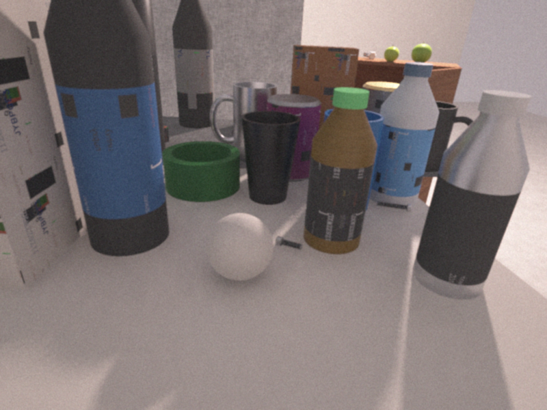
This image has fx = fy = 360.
Q: Which one is less deep in the scene, point (463, 193) or the bottle located at (405, 137)?
A: Point (463, 193).
Q: distance camera point (39, 210)
A: About 29.6cm.
Q: Can you tell how far the bolt located at (394, 206) is from the camera?
A: About 44.2cm.
